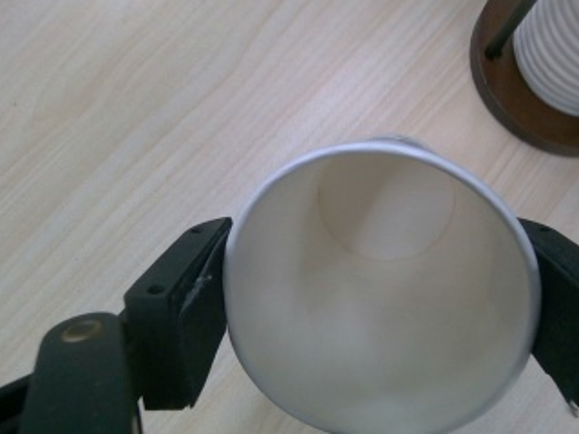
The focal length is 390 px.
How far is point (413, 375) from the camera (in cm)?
9.4
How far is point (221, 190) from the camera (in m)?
0.20
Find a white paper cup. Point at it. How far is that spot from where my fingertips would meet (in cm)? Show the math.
Where the fingertips would meet: at (361, 243), depth ≈ 11.4 cm
White paper cup: at (382, 290), depth ≈ 12.6 cm
Forward = object depth − fingertip depth = 12.6 − 11.4 = 1.2 cm
Right of the fingertips ≈ 0.8 cm
Down from the fingertips ≈ 1.6 cm
Total distance = √(forward² + right² + down²) = √(1.2² + 0.8² + 1.6²) = 2.2 cm
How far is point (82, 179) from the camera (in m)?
0.20
